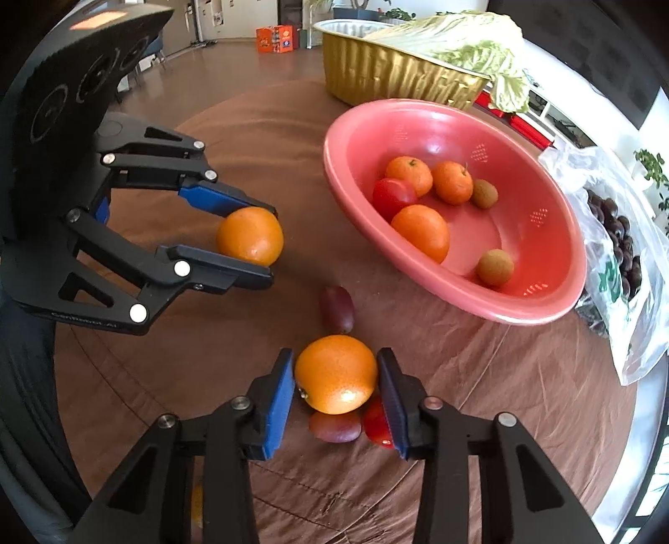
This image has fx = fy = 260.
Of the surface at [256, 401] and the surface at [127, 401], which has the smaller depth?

The surface at [256, 401].

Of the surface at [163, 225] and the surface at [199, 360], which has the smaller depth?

The surface at [199, 360].

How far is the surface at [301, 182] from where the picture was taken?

0.189 m.

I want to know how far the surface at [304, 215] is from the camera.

0.175 m.

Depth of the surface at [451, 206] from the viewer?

0.188 m.

